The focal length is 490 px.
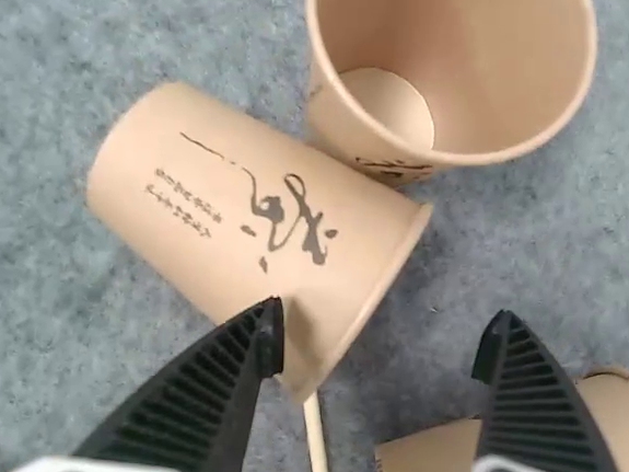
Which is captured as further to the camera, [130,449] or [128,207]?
[128,207]

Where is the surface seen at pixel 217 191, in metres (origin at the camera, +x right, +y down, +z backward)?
(-0.029, -0.013, -0.148)

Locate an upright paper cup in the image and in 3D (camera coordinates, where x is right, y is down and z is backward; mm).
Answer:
[444,61], at (50, -67, -189)

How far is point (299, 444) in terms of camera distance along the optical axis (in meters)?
0.180

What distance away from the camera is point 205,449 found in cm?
8.5

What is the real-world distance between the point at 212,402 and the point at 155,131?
3.68 inches

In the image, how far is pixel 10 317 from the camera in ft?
0.562

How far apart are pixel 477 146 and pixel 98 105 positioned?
0.137 meters

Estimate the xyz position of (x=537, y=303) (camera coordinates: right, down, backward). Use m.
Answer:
(0.090, 0.027, -0.199)

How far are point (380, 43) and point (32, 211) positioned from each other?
0.143 meters

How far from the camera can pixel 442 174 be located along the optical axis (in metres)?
0.201

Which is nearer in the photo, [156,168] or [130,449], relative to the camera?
[130,449]

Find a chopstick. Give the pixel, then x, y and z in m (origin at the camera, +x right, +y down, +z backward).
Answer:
(315,445), at (0.000, 0.075, -0.178)

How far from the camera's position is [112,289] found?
178mm

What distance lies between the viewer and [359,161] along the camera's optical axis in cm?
15.7

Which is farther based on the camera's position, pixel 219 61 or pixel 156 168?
pixel 219 61

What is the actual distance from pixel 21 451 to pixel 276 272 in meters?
0.109

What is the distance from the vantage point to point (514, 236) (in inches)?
7.92

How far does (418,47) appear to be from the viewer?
0.630 feet
